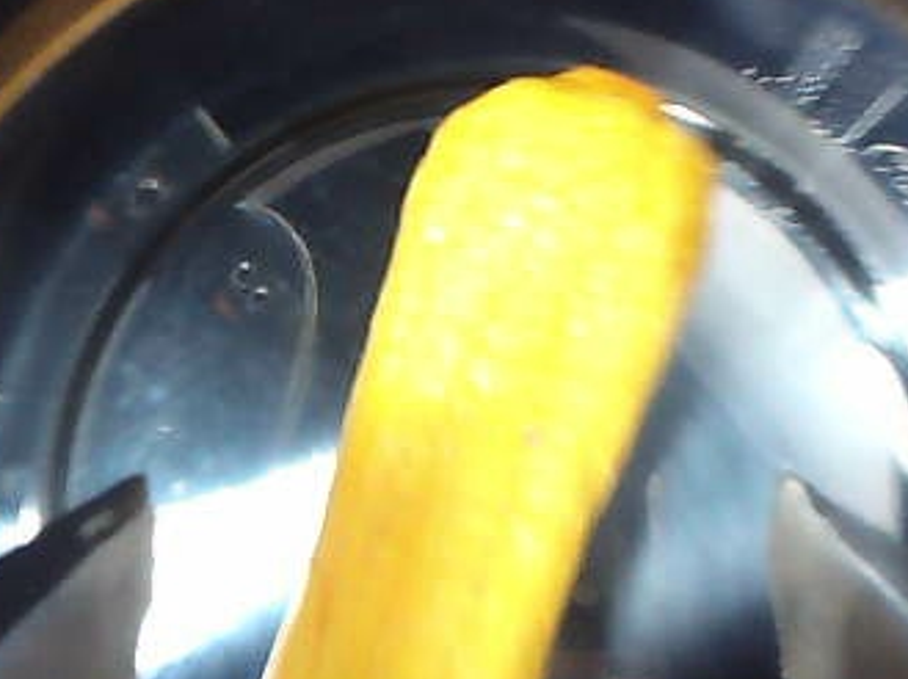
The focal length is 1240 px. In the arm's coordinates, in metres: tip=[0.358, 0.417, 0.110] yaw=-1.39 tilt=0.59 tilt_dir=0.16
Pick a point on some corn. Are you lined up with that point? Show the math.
Corn: pixel (489, 467)
Spot straight below the gripper: (464, 508)
Gap right in the picture ~ 0.003 m
Gap up in the picture ~ 0.005 m
Picture right, in the arm's axes = (cos(yaw), sin(yaw)) = (cos(-1.39), sin(-1.39)) = (0.180, -0.984)
Picture up, in the arm's axes = (-sin(yaw), cos(yaw)) = (0.984, 0.180)
Move = gap right * picture right + gap up * picture up = 0.003 * (0.180, -0.984) + 0.005 * (0.984, 0.180) = (0.005, -0.002) m
Target = tip + move = (0.358, 0.417) + (0.005, -0.002) = (0.363, 0.415) m
Length of the move = sqrt(0.005**2 + (-0.002)**2) = 0.005 m
Lined up (within 0.02 m)? 0.005 < 0.02, so yes
